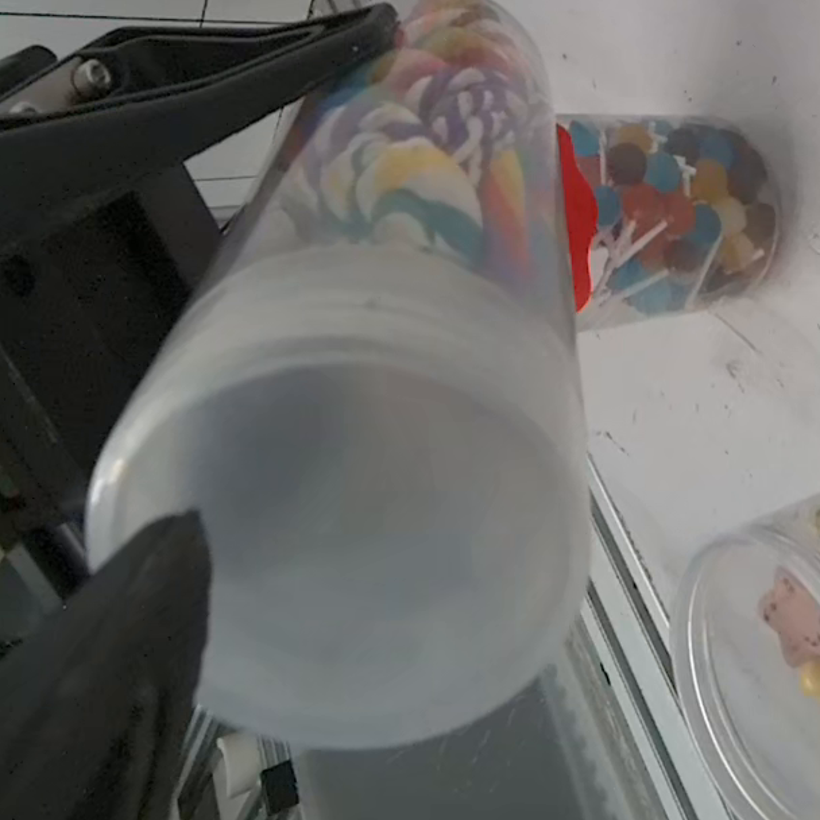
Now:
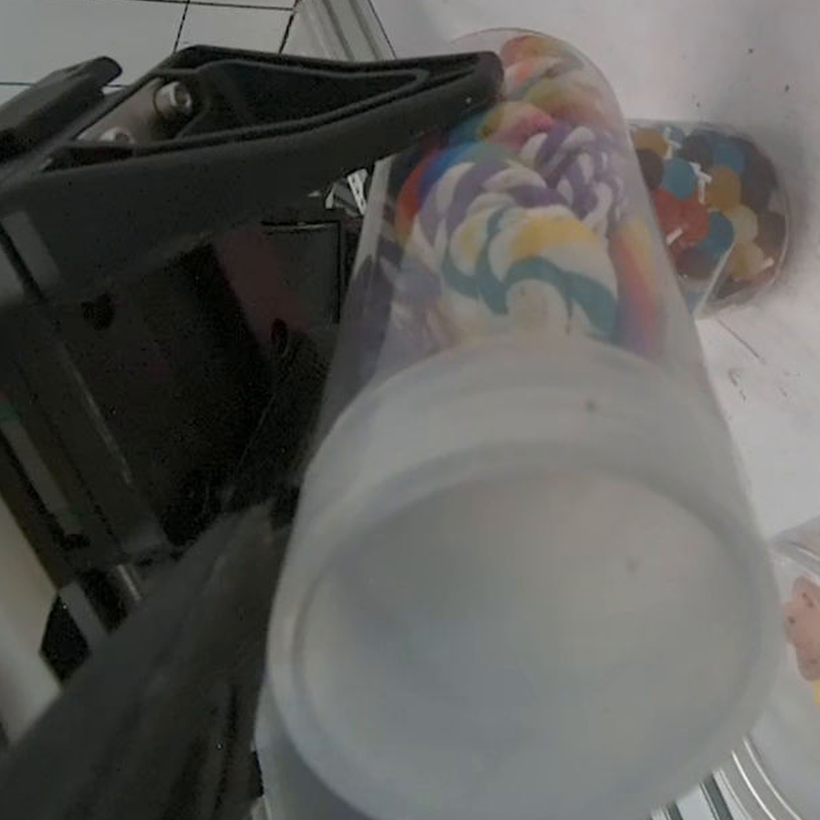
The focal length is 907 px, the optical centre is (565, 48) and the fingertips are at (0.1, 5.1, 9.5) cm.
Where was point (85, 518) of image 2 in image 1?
[20, 480]
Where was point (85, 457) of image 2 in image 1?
[12, 419]
